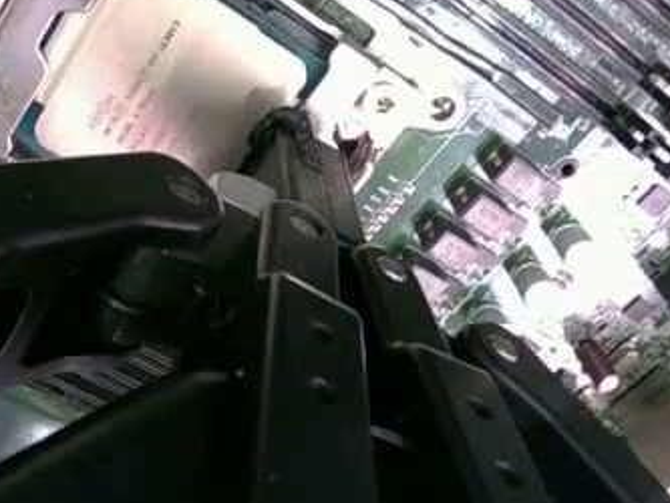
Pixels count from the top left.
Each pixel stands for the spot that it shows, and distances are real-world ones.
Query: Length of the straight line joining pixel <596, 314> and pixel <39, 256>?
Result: ~14.7 centimetres.
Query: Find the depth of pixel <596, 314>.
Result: ~20.0 centimetres.
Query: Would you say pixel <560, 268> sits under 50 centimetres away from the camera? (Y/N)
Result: Y.
